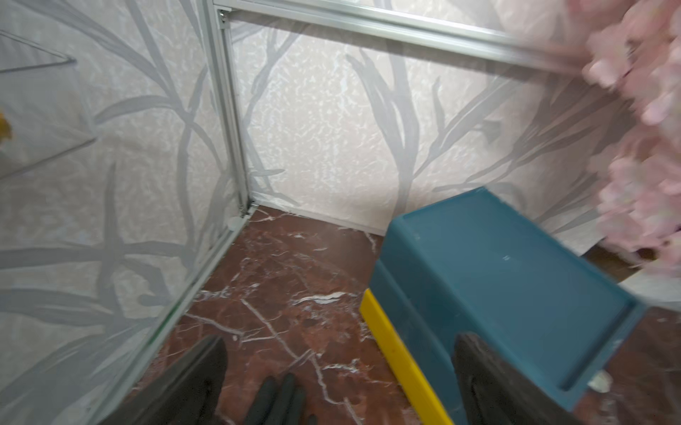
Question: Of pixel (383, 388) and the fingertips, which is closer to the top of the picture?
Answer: the fingertips

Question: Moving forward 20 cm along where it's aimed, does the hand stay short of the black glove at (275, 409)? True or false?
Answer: false

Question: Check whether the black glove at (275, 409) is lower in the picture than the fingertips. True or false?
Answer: true

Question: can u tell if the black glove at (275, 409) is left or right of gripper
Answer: left

